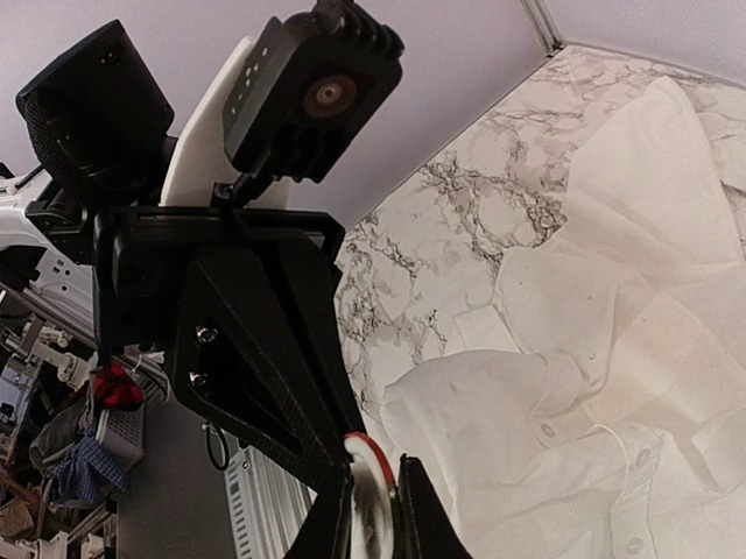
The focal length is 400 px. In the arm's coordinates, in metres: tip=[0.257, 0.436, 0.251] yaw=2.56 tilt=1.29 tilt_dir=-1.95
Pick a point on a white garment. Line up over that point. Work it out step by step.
White garment: at (597, 445)
Where the gripper would land: (504, 518)
Error right in the picture ≈ 0.050 m
Error up in the picture ≈ 0.031 m
Picture right, in the arm's axes = (cos(yaw), sin(yaw)) = (cos(2.56), sin(2.56)) = (-0.836, 0.549)
Picture up, in the arm's axes = (-sin(yaw), cos(yaw)) = (-0.549, -0.836)
Move = error right × picture right + error up × picture up = 0.050 × (-0.836, 0.549) + 0.031 × (-0.549, -0.836) = (-0.059, 0.002) m
Target = tip + move = (0.257, 0.436) + (-0.059, 0.002) = (0.198, 0.438) m
Length of the move = √((-0.059)² + 0.002²) = 0.059 m
Lined up before moving (within 0.02 m)? 0.059 ≥ 0.02, so no
